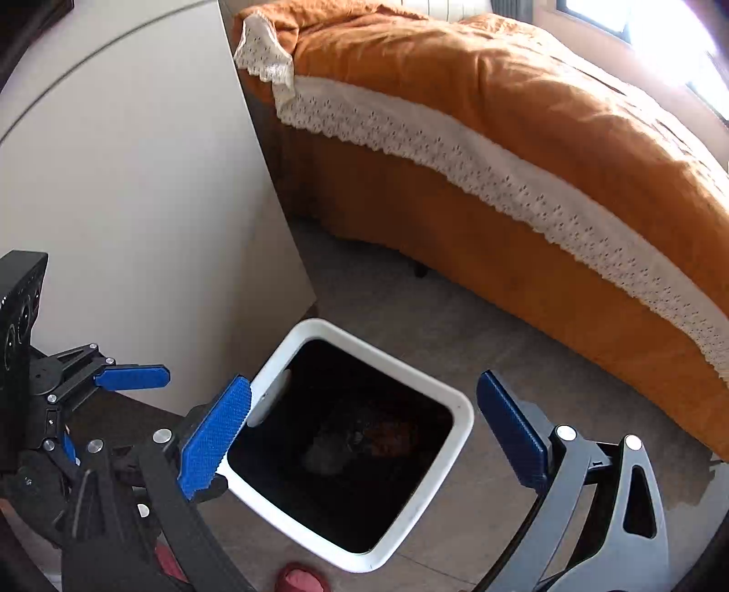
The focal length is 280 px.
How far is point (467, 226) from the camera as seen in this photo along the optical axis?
0.377 meters

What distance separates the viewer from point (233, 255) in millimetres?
316

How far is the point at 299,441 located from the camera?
42.8 cm

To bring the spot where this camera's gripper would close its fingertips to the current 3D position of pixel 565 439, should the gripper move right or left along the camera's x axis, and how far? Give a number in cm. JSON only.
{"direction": "right", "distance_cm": 5.8}

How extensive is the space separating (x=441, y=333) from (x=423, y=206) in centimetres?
29.8

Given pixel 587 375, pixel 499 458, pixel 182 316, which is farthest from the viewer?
pixel 587 375

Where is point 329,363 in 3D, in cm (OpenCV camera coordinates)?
(-4.3, 7.8, 33.7)

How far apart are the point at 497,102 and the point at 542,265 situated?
0.226 meters

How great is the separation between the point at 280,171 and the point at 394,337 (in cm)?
43.3

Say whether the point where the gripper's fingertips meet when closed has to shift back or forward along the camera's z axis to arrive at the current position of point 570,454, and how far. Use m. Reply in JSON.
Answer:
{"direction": "back", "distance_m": 0.077}

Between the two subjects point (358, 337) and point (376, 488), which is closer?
point (376, 488)

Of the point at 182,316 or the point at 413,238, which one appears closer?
the point at 182,316

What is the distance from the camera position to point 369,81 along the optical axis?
273mm

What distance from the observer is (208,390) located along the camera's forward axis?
1.260ft

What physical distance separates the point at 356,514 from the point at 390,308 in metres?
0.435

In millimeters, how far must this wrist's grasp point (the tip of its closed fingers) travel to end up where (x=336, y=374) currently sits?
256

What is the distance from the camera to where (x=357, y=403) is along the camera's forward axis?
1.499 feet

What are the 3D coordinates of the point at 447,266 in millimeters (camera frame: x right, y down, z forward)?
(150, -61, 490)

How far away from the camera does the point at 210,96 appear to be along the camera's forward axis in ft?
0.588

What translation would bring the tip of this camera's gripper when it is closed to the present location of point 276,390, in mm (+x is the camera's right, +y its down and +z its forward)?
(-96, 63, 155)

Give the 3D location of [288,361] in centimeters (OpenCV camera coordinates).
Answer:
(-7.8, 6.4, 27.8)

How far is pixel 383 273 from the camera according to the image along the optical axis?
68.4 centimetres

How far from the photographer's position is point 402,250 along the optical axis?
53.8 centimetres

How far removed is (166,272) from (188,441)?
248mm

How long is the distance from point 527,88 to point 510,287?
313mm

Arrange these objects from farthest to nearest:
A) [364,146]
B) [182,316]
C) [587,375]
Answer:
[587,375] → [364,146] → [182,316]

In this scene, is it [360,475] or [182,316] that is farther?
[360,475]
